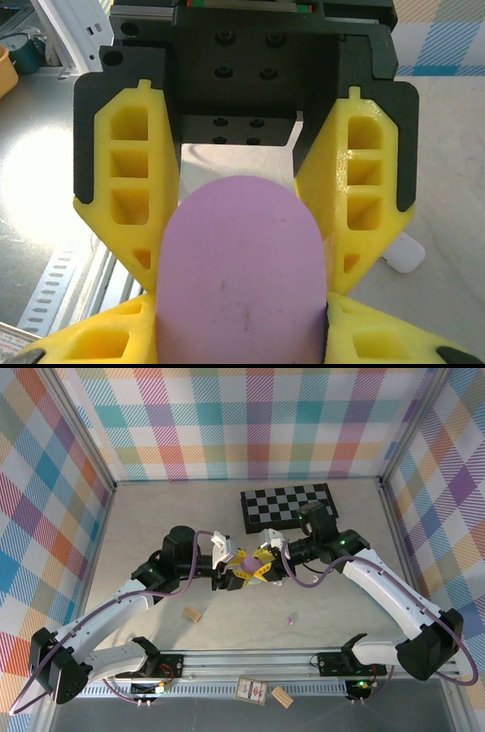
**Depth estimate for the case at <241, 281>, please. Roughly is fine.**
I'd say 8 cm.

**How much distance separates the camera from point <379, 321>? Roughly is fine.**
Maybe 7 cm.

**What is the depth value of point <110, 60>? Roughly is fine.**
It's 10 cm away.

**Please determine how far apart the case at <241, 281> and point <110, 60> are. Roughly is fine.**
approx 8 cm

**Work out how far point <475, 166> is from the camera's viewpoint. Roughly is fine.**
Looks like 49 cm.

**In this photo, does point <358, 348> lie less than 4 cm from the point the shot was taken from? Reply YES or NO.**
NO

